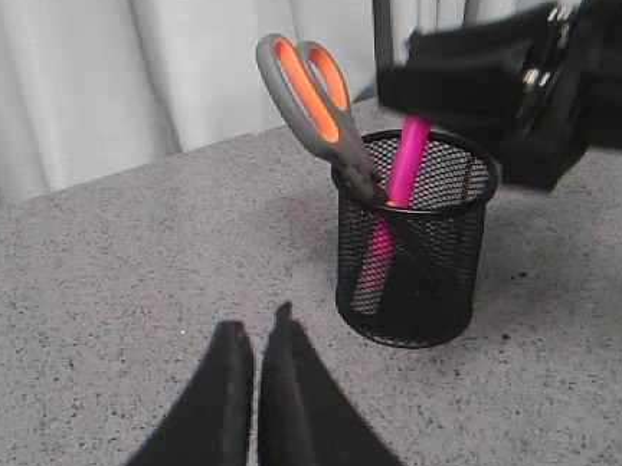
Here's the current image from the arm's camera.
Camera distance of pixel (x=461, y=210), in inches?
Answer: around 14in
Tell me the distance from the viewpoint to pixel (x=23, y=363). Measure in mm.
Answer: around 402mm
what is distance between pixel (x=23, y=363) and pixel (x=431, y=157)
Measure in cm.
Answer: around 26cm
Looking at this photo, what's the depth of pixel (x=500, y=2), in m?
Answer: around 0.73m
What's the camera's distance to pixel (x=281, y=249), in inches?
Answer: around 19in
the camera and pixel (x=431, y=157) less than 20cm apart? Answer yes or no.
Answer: no
